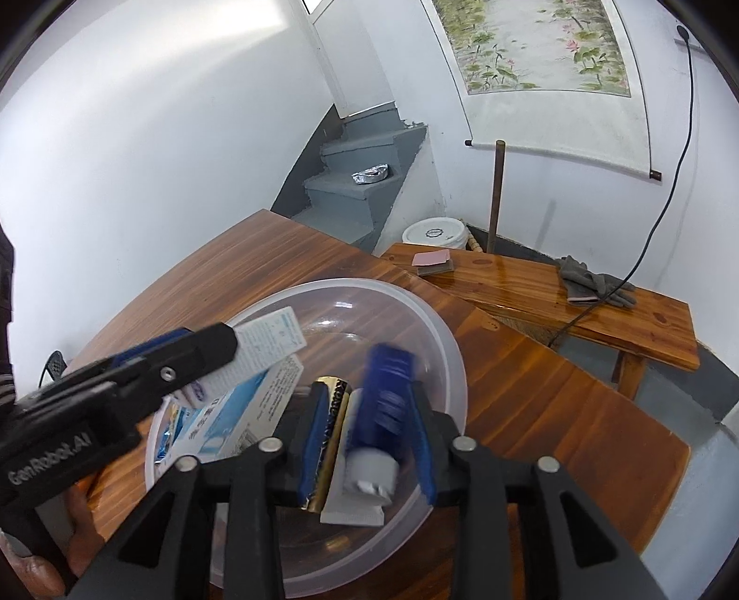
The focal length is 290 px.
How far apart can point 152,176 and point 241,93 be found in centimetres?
81.2

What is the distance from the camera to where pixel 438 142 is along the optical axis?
47.55 inches

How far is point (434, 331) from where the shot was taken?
0.153 meters

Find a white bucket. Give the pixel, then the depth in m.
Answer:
(435, 234), 1.268 m

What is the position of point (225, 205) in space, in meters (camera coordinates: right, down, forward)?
(-0.984, -0.666, 1.726)

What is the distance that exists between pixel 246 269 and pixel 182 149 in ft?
5.604

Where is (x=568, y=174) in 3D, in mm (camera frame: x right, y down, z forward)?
(673, -436, 733)

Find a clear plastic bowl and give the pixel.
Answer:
(447, 353)

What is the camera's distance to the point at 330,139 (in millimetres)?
1916

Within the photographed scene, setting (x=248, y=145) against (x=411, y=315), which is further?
(x=248, y=145)

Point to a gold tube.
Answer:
(332, 419)

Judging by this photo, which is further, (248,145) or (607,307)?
(248,145)

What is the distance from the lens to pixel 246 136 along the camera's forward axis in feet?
5.255

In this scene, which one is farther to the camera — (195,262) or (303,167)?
(303,167)

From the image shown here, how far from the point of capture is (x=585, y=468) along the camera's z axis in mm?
91

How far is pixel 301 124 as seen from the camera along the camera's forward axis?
1.755 m

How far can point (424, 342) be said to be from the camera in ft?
0.526

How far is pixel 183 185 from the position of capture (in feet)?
4.955

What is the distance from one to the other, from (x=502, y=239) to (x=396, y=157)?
2.041 feet

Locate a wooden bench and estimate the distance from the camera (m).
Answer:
(559, 288), 0.623 m

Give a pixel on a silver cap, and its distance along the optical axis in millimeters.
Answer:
(371,471), 105 millimeters

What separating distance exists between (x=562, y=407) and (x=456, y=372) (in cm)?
6.8
